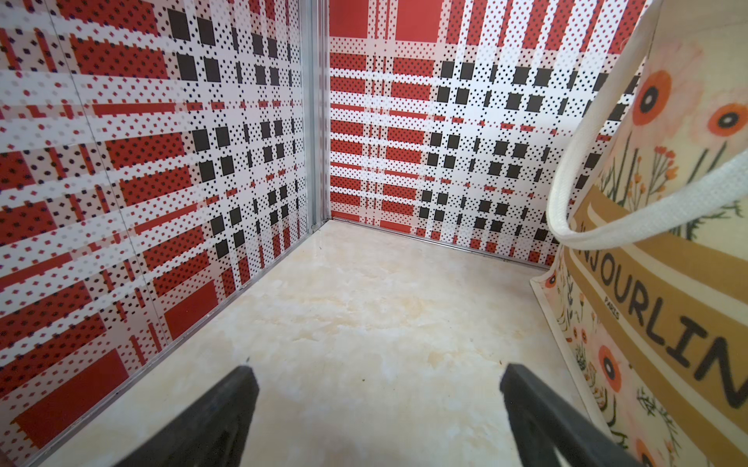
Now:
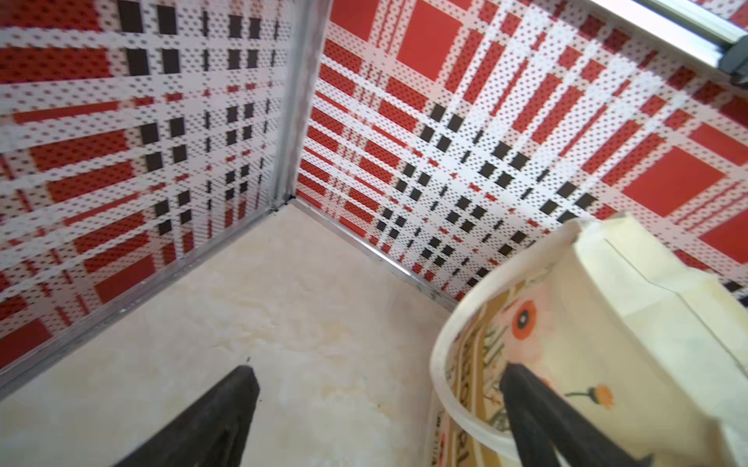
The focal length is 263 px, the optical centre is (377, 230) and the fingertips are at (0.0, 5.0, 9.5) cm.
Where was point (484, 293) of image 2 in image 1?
[573, 164]
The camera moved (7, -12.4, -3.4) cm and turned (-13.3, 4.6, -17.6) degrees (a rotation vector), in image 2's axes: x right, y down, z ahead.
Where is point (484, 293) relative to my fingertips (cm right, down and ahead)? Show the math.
In image 1: (573, 164)
Lens distortion: small
Without the rotation = (573, 164) rotated by (13.3, -4.6, 17.6) degrees = (572, 163)
Shift in y = 163 - 293 = -130 px
Pixels from centre = 163 - 230 = -67 px
Depth = (focal length * move down - pixels from centre * move ahead) / shift = (263 * (-12.4) - (-67) * (-3.4)) / (-130) = (-3261.2 - 227.8) / (-130) = -3489 / (-130) = 26.8 cm
Right of the camera ~ 10.9 cm
Down from the camera ~ 6.0 cm
From the fingertips = (right, down, depth) - fingertips = (10.9, 6.0, 26.8) - (0.0, 5.0, 9.5) = (10.9, 1.0, 17.3) cm
Between the fingers? no
